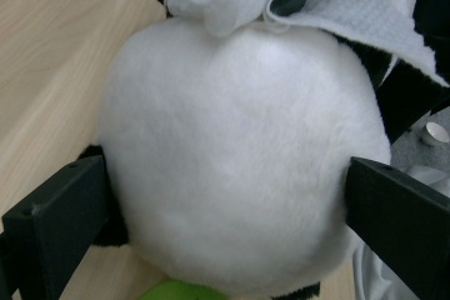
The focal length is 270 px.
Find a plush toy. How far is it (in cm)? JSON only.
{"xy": [235, 163], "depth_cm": 7.3}
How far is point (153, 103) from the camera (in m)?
0.079
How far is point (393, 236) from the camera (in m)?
0.067
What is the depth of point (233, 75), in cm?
8.5
